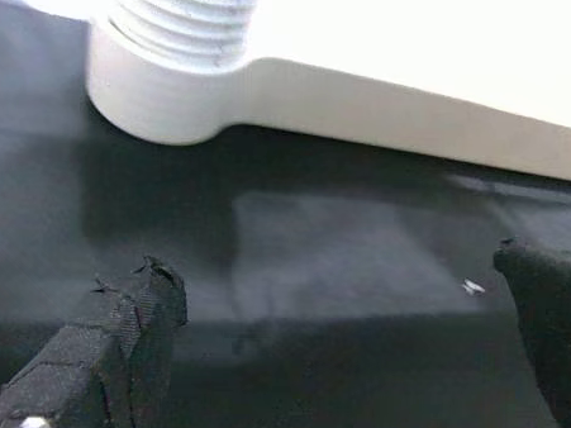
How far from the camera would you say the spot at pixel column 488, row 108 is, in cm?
About 23.1 centimeters.
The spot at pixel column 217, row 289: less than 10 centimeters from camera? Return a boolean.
False
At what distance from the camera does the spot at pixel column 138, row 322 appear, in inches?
About 3.2 inches.
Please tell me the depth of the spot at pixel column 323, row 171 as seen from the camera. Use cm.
About 21.6 centimeters.
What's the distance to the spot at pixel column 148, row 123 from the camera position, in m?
About 0.180 meters.
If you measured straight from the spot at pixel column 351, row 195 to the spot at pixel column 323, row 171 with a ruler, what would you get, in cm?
About 1.6 centimeters.
